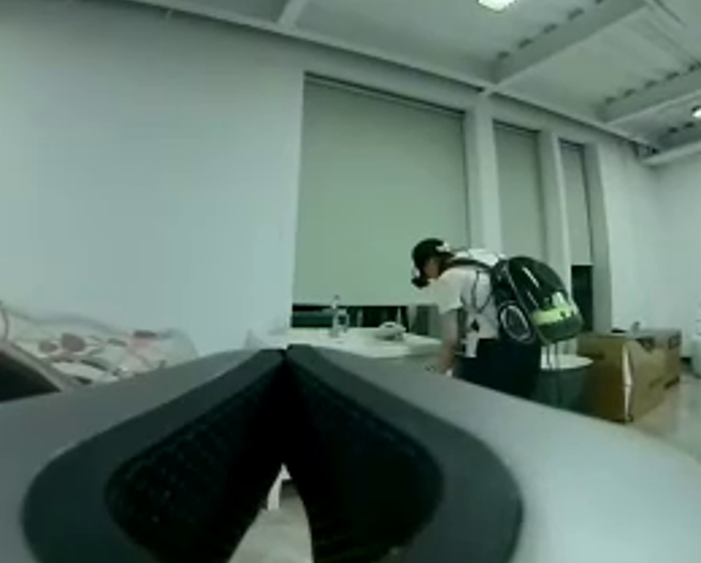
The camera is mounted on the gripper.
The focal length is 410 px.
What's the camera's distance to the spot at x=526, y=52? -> 102.8 inches.
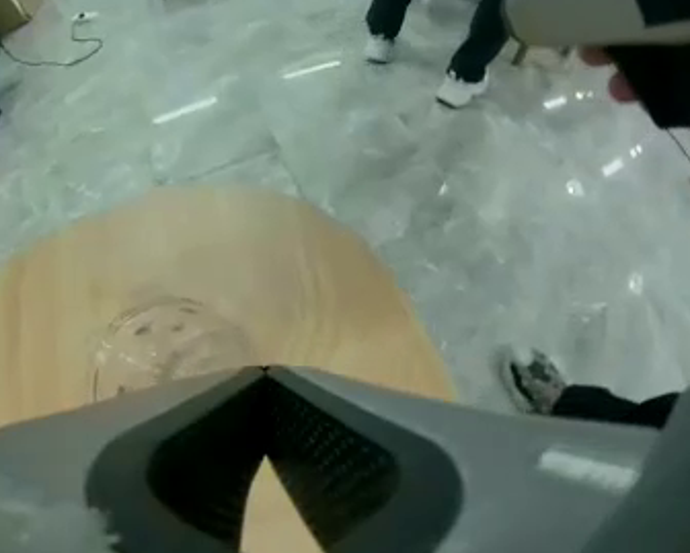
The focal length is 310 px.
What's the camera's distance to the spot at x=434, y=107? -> 37.2 inches.
